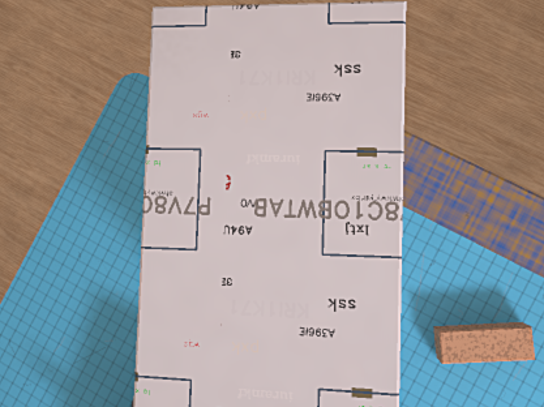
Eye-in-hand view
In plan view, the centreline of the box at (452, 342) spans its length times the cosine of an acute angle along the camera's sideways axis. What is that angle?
Approximately 4°
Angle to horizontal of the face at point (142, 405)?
Approximately 1°
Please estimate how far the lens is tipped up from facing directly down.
Approximately 7°
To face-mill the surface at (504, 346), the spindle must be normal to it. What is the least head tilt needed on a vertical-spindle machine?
Approximately 0°
